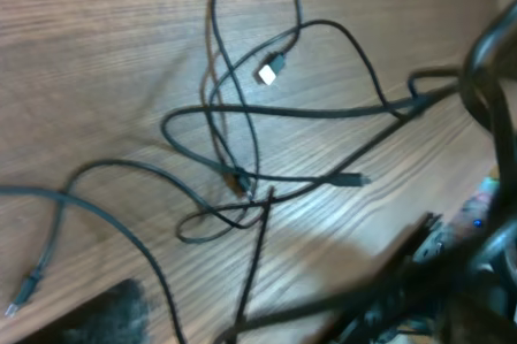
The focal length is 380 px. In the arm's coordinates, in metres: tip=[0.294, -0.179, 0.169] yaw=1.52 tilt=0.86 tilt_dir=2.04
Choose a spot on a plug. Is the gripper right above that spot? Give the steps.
Plug: pixel (272, 68)
Spot straight below the gripper: (79, 205)
Offset right in the picture: about 0.153 m
Offset up in the picture: about 0.104 m
Picture right, in the arm's axes = (cos(yaw), sin(yaw)) = (cos(1.52), sin(1.52)) = (0.051, 0.999)
Picture up, in the arm's axes = (-sin(yaw), cos(yaw)) = (-0.999, 0.051)
Move = offset right * picture right + offset up * picture up = 0.153 * (0.051, 0.999) + 0.104 * (-0.999, 0.051) = (-0.096, 0.158) m
New position = tip + move = (0.294, -0.179) + (-0.096, 0.158) = (0.198, -0.021) m
Length of the move = sqrt((-0.096)^2 + 0.158^2) = 0.185 m
Lined up (within 0.02 m)? 0.185 >= 0.02, so no
